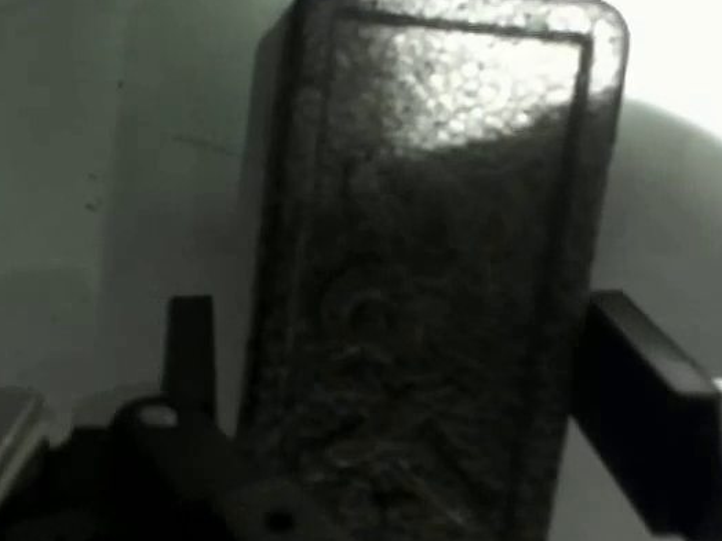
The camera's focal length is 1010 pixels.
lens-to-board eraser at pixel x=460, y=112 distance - 16.0cm
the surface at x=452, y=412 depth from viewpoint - 16.5cm
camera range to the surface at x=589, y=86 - 16.1cm
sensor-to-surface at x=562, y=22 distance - 15.9cm
